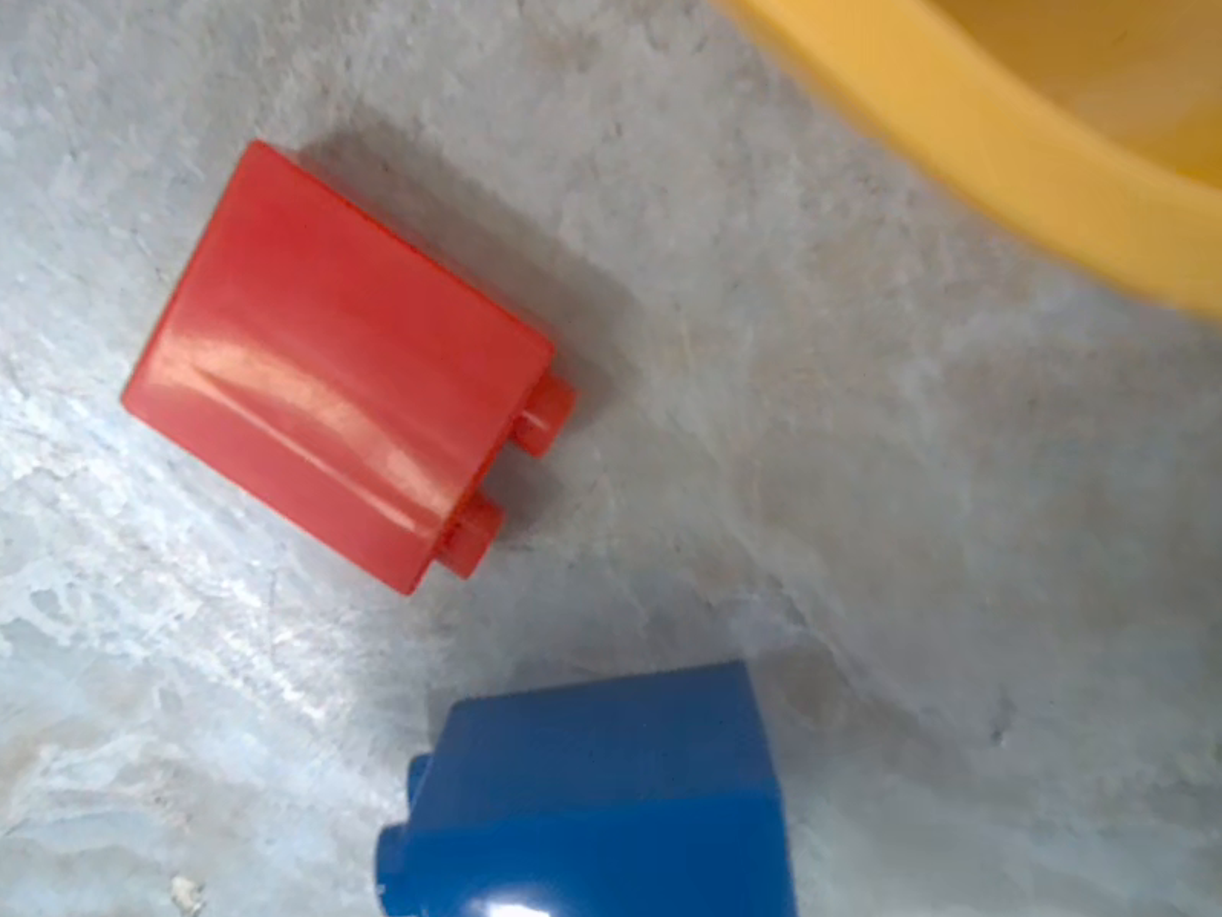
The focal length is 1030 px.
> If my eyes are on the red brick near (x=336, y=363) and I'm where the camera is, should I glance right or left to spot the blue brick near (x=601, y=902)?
right
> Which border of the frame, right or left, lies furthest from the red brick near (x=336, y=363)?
right
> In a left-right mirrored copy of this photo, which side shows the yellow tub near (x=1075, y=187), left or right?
left
